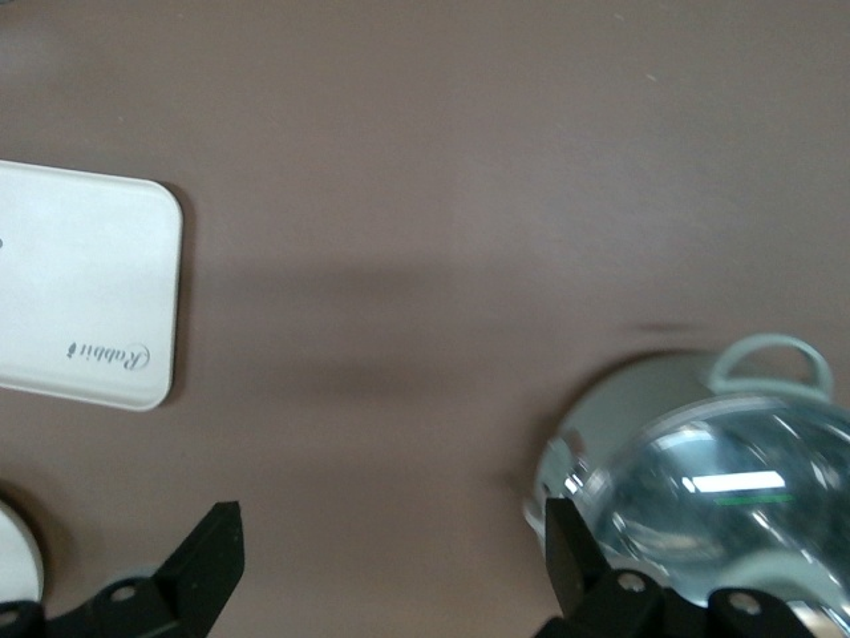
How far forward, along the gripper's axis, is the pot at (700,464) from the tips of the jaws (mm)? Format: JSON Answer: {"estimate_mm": 237}
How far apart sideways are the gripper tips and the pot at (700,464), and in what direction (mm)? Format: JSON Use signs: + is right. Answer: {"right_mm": 233}
